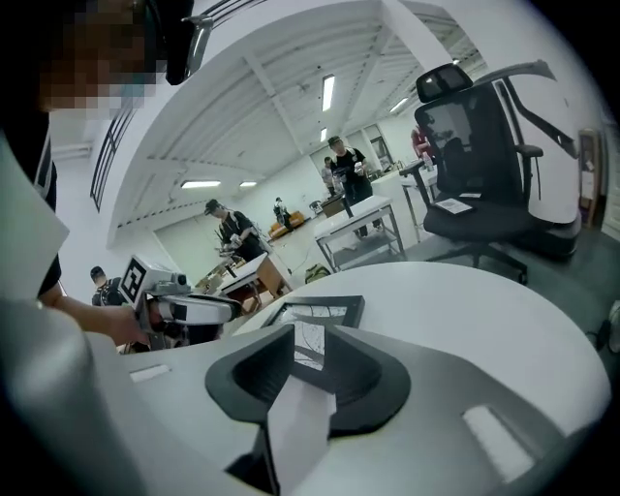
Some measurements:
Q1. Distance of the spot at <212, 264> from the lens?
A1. 405cm.

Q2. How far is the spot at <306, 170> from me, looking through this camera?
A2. 513cm.

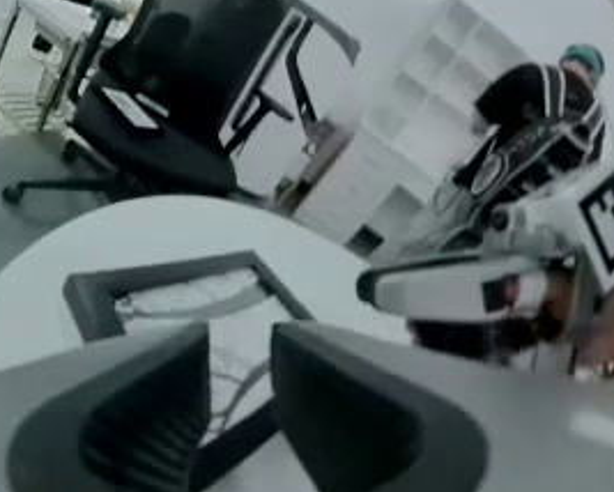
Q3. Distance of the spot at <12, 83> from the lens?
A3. 155cm.

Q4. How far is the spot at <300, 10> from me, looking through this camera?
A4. 118cm.

